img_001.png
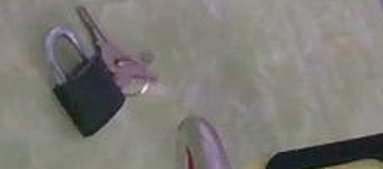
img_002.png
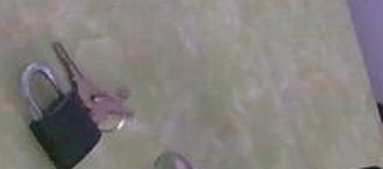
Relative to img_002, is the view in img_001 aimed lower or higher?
lower
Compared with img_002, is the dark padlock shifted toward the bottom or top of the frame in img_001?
top
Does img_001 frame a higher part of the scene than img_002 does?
no
